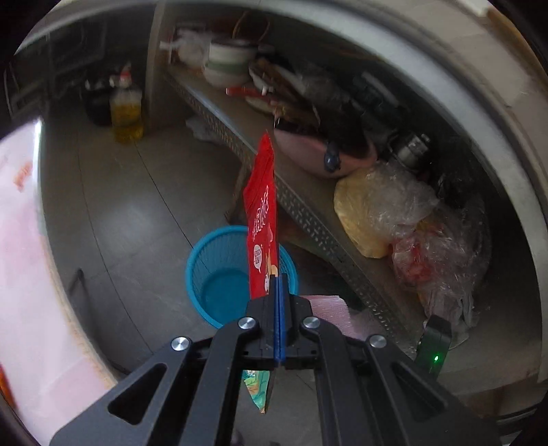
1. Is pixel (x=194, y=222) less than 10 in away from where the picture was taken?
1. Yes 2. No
2.
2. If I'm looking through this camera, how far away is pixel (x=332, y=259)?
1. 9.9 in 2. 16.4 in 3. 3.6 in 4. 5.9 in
2.
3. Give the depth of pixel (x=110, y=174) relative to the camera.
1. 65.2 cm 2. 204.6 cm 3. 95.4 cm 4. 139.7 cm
1.
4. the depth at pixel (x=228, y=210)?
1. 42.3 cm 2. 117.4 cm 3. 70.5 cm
3.
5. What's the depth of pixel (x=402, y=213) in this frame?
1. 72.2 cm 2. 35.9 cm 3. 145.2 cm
2.
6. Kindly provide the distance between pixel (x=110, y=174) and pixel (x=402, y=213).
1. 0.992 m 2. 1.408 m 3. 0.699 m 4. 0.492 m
1.
